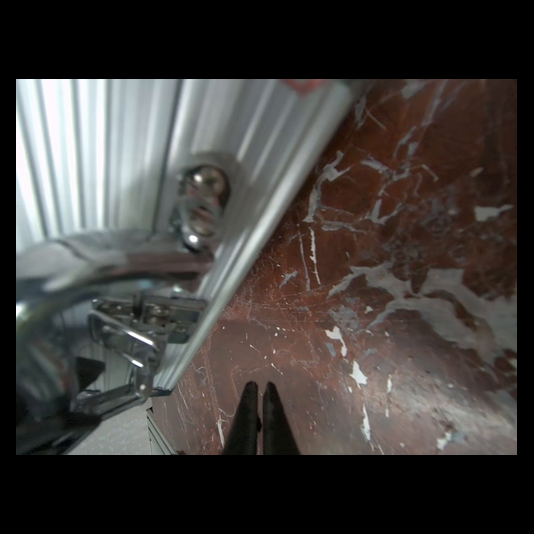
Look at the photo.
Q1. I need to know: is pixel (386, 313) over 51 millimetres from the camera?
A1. yes

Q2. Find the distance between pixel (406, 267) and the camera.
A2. 108 millimetres

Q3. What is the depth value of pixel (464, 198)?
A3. 91 millimetres

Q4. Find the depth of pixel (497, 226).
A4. 85 millimetres

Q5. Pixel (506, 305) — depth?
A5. 86 millimetres

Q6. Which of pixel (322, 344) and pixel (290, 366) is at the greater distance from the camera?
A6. pixel (290, 366)

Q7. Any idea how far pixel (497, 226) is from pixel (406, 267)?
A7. 33 millimetres

